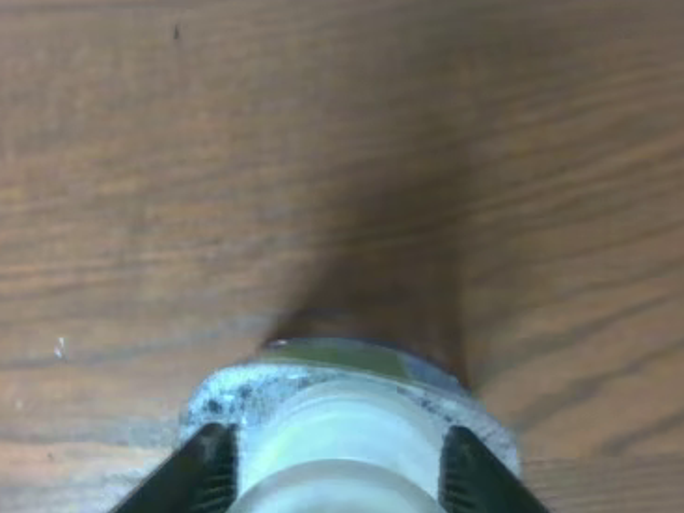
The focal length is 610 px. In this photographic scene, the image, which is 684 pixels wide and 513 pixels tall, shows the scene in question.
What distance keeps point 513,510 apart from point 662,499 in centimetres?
19.7

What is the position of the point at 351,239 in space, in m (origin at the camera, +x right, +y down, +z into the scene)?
(0.004, -0.007, 0.237)

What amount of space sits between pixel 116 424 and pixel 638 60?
0.820 ft

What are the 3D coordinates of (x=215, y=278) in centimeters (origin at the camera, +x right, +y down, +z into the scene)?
(-5.0, 0.9, 23.8)

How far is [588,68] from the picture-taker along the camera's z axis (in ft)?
0.784

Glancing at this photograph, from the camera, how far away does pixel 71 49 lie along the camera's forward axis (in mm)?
247

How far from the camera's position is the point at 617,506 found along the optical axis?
0.743 feet

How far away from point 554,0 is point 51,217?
22.0 cm

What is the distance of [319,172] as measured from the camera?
239 millimetres

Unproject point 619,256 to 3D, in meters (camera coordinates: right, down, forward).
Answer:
(0.106, 0.000, 0.233)

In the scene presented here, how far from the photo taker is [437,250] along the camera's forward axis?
0.235m

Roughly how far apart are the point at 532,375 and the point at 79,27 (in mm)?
230

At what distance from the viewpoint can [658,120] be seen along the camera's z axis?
23.7 centimetres

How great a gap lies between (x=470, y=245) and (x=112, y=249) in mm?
141

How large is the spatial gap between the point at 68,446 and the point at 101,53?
15.9cm

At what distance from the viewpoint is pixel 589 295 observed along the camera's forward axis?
232mm

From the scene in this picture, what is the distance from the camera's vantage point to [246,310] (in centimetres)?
23.6

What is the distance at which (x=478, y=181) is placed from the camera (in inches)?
9.33
